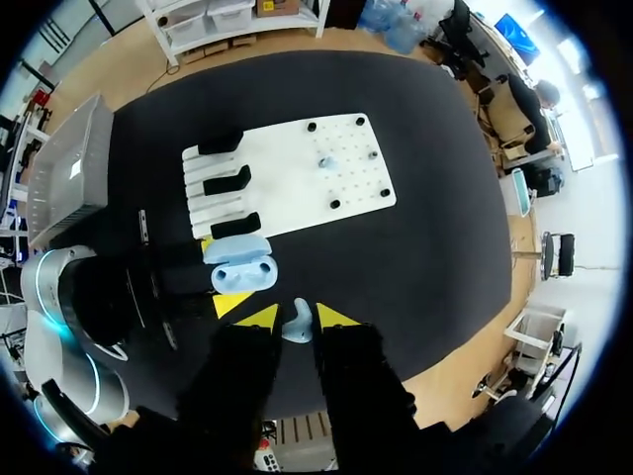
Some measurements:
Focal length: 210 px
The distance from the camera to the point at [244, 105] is 0.28 meters.
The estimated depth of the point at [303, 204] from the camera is 0.28 meters.
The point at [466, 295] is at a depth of 0.31 meters.
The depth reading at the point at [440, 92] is 0.33 meters.
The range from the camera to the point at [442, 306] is 0.30 meters.
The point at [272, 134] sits 0.28 meters from the camera.
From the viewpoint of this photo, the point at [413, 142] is 0.31 meters away.
